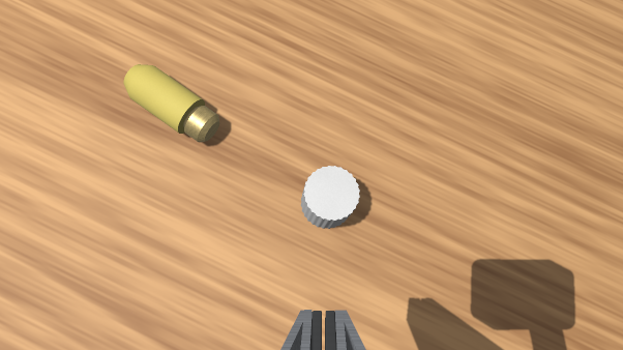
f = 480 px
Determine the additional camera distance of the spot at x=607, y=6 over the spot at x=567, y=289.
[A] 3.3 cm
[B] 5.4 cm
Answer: [B]
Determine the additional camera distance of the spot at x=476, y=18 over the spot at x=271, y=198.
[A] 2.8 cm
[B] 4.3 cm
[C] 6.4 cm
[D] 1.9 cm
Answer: [B]
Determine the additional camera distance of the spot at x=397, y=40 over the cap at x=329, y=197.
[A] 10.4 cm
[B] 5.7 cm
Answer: [B]
